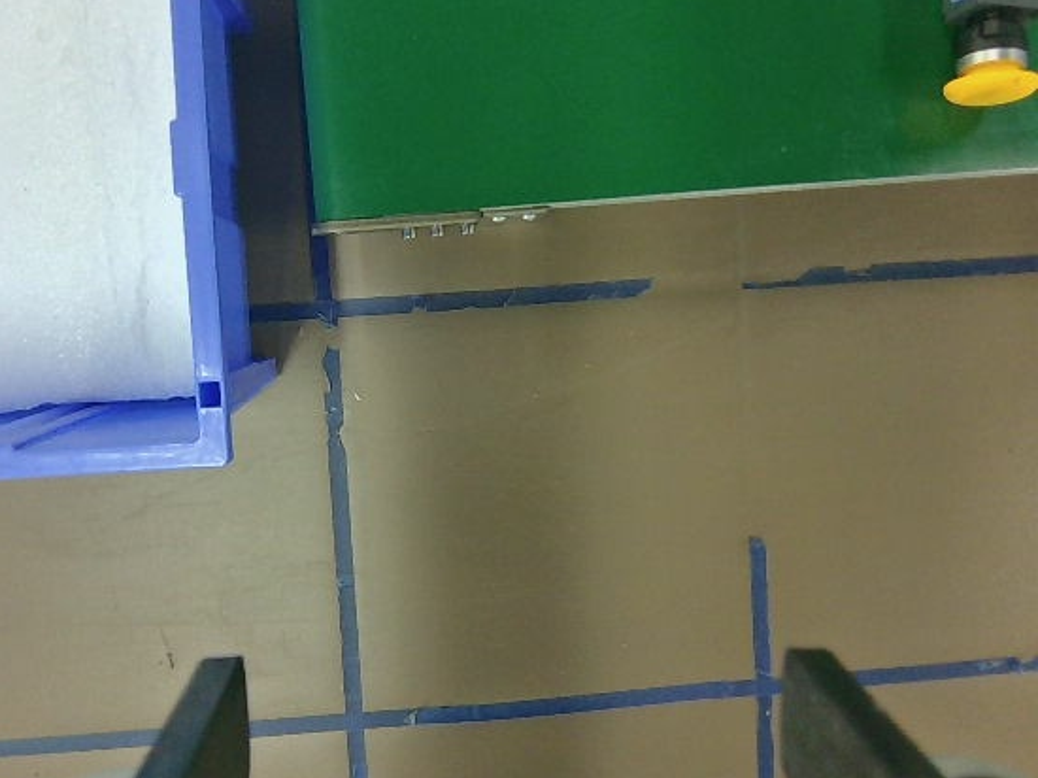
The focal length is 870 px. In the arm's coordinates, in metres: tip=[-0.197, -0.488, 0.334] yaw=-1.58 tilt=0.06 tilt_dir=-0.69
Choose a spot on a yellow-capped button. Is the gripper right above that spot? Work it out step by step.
Yellow-capped button: pixel (993, 82)
Spot straight below the gripper: (439, 426)
Gap right in the picture ≈ 0.255 m
Gap up in the picture ≈ 0.171 m
Picture right, in the arm's axes = (cos(yaw), sin(yaw)) = (cos(-1.58), sin(-1.58)) = (-0.009, -1.000)
Picture up, in the arm's axes = (-sin(yaw), cos(yaw)) = (1.000, -0.009)
Move = gap right × picture right + gap up × picture up = 0.255 × (-0.009, -1.000) + 0.171 × (1.000, -0.009) = (0.169, -0.257) m
Target = tip + move = (-0.197, -0.488) + (0.169, -0.257) = (-0.028, -0.745) m
Length of the move = √(0.169² + (-0.257)²) = 0.308 m
Lined up (within 0.02 m)? 0.308 ≥ 0.02, so no
